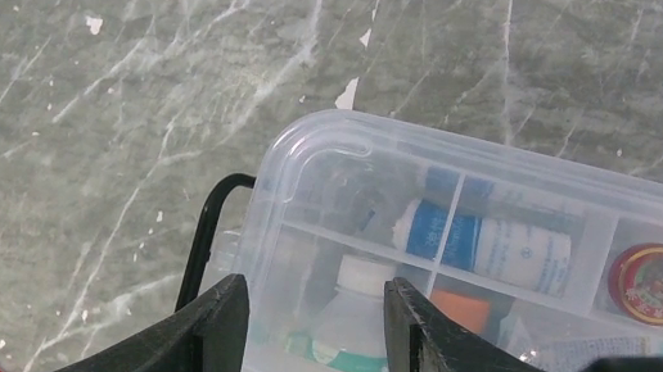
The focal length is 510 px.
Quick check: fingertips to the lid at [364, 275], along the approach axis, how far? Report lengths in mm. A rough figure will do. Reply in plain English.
Looking down the gripper's axis, the fingertips are behind the lid at [364, 275] by 9 mm.
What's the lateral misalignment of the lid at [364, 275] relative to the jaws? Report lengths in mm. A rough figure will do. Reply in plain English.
The left/right gap between the gripper fingers and the lid at [364, 275] measures 13 mm right.
